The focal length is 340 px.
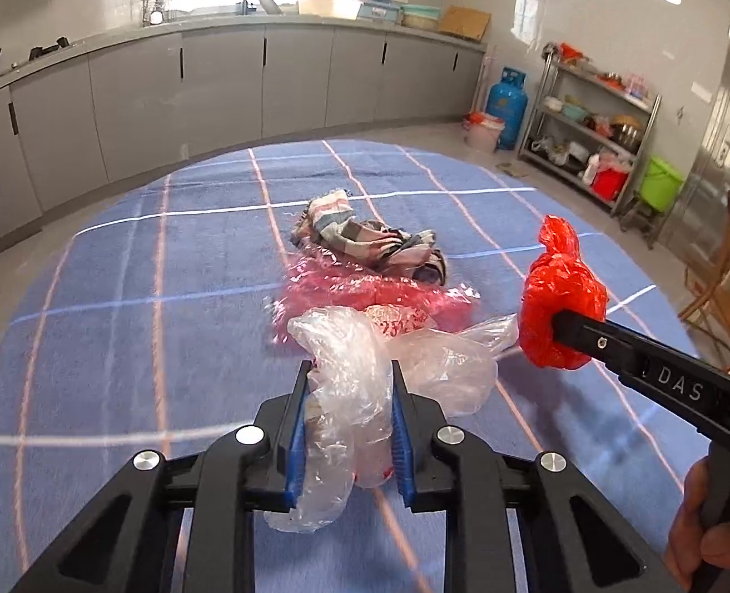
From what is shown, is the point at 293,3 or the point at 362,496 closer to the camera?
the point at 362,496

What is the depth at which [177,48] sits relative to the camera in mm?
1038

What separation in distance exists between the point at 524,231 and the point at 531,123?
8.394 feet

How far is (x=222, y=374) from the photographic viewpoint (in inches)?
6.58

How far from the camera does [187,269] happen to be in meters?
0.211

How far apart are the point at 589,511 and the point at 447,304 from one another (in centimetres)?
13.4

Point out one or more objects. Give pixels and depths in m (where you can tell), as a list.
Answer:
- blue cloth (125,322): 0.171 m
- striped rag (370,242): 0.199 m
- clear bag (348,360)
- gas bottle (506,107): 2.175 m

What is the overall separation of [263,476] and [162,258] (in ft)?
0.657

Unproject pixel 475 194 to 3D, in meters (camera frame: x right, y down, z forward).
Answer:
(0.120, -0.109, 0.348)

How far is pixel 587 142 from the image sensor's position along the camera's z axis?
6.510ft

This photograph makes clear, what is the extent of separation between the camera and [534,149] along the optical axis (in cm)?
222.6

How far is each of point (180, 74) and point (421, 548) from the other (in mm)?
1728

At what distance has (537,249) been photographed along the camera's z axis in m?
0.297

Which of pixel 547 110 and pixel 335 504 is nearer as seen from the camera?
pixel 335 504

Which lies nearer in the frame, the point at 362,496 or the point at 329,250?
the point at 362,496

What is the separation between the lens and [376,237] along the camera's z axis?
0.655ft

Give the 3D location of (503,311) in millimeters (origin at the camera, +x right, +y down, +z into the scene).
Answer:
(100, 11, 234)

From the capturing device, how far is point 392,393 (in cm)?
10.2
